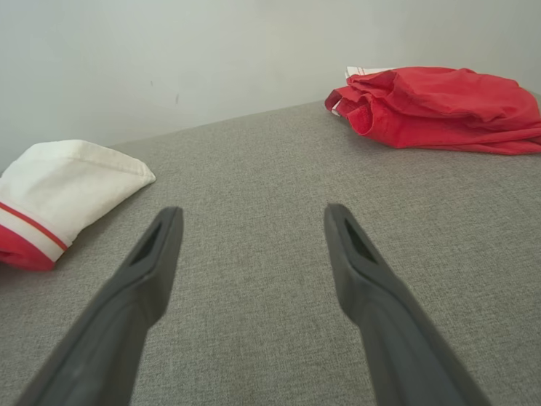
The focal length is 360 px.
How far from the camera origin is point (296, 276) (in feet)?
0.71

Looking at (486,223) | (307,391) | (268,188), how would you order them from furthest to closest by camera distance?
(268,188) → (486,223) → (307,391)

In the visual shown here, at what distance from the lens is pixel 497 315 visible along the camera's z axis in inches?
7.14

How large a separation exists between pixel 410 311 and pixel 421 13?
60.5 cm

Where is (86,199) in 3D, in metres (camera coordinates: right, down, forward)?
(-0.135, -0.002, 0.260)

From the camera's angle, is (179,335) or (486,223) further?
(486,223)

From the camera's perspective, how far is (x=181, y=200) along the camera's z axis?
0.957 ft

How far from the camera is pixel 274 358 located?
18.2 cm

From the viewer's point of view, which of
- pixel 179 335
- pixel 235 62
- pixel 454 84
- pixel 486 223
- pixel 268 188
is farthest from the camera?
pixel 235 62

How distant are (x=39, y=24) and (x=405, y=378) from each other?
63.2 cm

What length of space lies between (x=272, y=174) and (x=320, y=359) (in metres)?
0.16

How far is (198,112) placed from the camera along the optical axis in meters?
0.59

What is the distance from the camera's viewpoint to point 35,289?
0.24 metres

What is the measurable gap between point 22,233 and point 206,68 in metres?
0.41

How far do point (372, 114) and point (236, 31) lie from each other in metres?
0.34

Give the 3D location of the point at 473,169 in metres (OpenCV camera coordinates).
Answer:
(0.152, -0.026, 0.268)

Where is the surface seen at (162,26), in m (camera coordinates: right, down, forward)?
(-0.162, -0.265, 0.515)

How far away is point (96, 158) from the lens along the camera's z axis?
0.882 ft

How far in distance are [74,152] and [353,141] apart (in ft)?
0.76

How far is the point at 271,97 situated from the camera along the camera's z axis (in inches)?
23.39

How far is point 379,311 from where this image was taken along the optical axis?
7.7cm

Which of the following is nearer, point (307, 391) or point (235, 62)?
point (307, 391)

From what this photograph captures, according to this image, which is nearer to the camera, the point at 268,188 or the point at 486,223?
the point at 486,223
